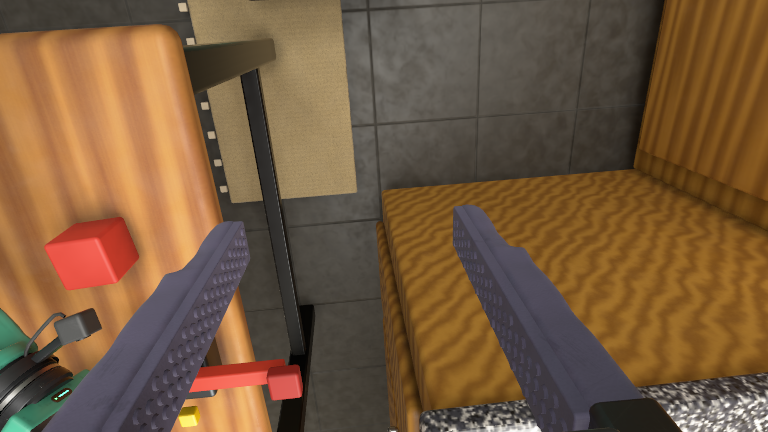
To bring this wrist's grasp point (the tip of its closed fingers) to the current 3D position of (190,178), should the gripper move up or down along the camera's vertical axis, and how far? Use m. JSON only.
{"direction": "up", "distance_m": 0.046}

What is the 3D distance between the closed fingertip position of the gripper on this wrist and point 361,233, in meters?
1.195

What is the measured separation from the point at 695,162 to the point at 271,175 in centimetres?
101.6

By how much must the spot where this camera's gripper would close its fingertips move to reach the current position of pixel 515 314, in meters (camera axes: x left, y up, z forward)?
(-0.045, -0.017, -0.066)

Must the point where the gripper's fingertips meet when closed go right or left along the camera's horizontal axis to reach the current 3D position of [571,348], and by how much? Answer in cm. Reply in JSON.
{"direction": "right", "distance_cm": 5.2}

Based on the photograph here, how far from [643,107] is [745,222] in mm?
485

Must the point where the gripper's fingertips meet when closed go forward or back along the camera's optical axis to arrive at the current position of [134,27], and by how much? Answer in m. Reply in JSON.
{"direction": "forward", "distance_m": 0.229}

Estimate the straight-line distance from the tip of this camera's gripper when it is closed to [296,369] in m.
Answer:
0.348

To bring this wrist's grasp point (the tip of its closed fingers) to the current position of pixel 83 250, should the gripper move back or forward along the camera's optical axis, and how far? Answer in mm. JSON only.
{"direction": "forward", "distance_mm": 246}

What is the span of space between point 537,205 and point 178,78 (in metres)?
0.895

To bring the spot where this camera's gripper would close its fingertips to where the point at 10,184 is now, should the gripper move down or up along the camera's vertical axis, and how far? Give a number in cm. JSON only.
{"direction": "up", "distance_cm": 3.9}

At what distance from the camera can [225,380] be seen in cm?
47.5

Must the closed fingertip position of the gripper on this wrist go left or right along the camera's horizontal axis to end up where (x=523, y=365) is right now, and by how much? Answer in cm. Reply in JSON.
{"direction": "right", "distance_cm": 4.6}

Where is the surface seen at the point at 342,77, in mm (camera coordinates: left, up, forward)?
(113, 377, 1150)

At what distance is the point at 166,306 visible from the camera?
4.32 inches

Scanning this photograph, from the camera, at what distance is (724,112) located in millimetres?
926

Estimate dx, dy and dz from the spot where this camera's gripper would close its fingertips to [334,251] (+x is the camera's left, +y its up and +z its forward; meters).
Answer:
(0.148, -0.109, 1.210)

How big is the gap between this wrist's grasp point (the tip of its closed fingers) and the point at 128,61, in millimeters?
360

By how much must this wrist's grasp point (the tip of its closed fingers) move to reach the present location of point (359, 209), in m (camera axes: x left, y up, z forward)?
(0.064, 0.027, 1.158)

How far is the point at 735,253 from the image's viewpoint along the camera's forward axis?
814 millimetres
